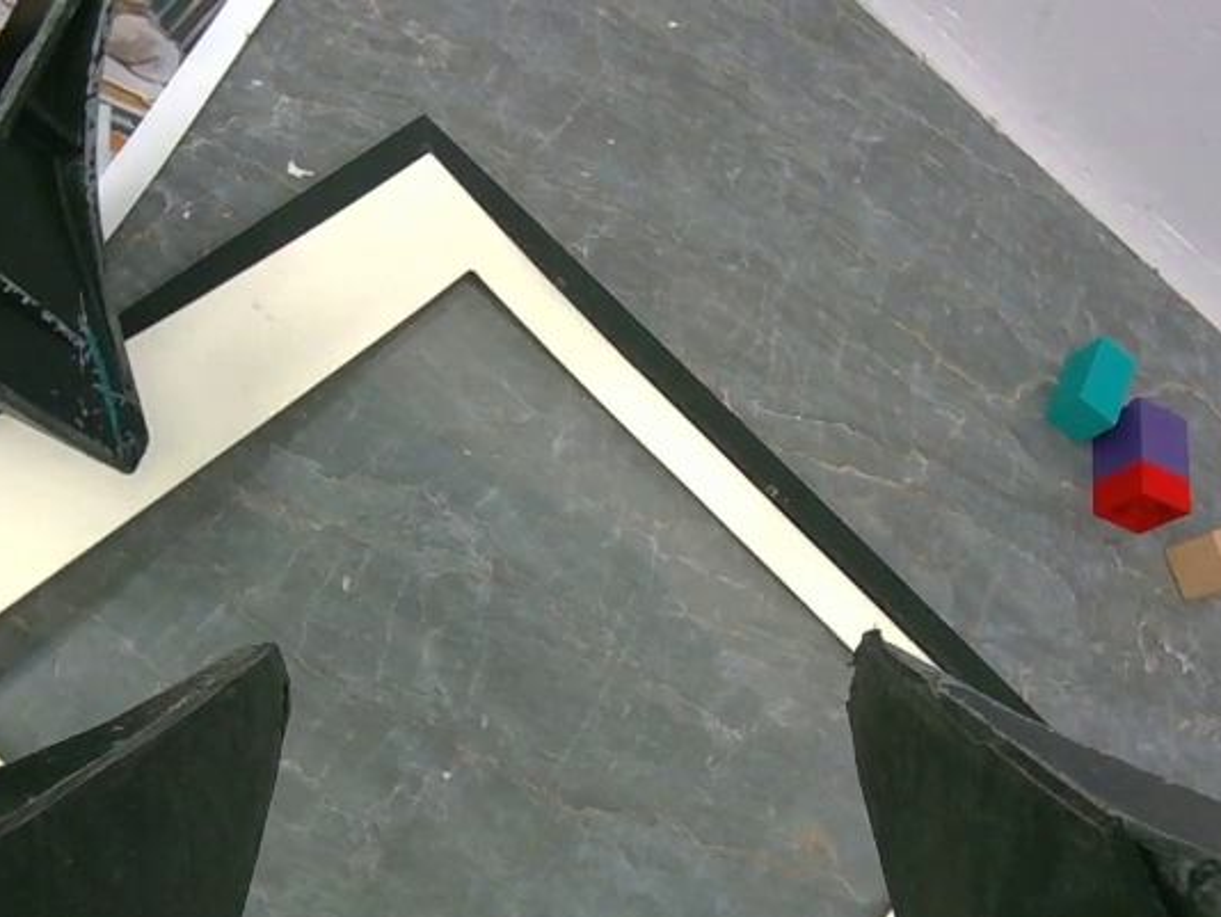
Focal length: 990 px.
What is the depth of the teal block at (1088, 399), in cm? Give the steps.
True span ≈ 5.7 cm
Endpoints: (1075, 439), (1110, 338)
Span in pixels = √((1110 - 1075)² + (439 - 338)²) = 107 px
Distance = focal length × true span / span in pixels = 990 × 5.7 / 107 = 52.7 cm
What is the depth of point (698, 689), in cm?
40.2
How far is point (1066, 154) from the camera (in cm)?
59.4
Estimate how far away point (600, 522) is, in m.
0.41
